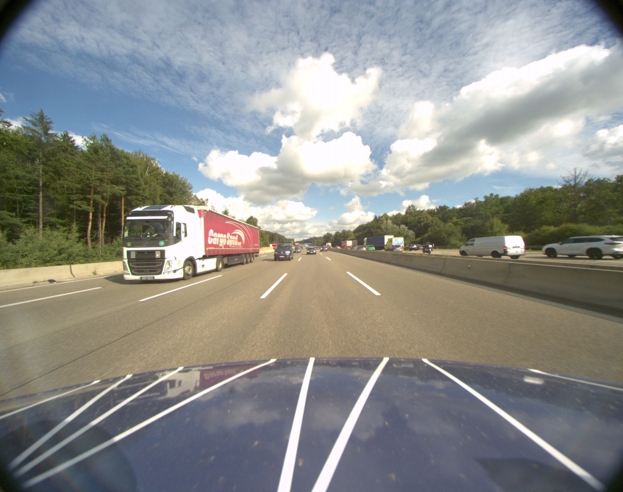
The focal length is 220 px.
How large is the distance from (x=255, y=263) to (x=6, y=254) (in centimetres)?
2362

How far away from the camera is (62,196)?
34501 mm

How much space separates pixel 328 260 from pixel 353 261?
2955 millimetres

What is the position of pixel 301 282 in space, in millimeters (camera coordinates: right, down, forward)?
(-537, 1566, 9983)

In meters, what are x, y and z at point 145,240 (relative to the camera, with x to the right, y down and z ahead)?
(-7.69, -0.38, 10.03)

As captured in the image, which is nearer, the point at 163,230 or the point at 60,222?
the point at 163,230

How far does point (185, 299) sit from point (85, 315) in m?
2.36

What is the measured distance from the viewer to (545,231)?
3382cm

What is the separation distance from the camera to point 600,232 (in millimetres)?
28503

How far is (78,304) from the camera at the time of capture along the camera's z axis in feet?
23.4

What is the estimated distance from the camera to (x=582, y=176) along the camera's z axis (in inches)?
1748

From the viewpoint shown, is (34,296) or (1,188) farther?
(1,188)

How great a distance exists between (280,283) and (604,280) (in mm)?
9397

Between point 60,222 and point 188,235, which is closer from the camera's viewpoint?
point 188,235

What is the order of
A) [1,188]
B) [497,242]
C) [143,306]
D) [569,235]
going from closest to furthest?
[143,306]
[497,242]
[1,188]
[569,235]

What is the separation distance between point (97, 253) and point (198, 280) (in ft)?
107

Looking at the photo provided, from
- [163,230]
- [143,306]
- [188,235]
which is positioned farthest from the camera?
[163,230]

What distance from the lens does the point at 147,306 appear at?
6.60 meters

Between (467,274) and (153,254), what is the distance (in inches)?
537

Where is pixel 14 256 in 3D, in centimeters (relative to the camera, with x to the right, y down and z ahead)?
(-3130, 89, 2298)

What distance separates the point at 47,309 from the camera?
6.56 m

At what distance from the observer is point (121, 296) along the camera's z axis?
8.19 m

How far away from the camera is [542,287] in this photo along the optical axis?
598 cm
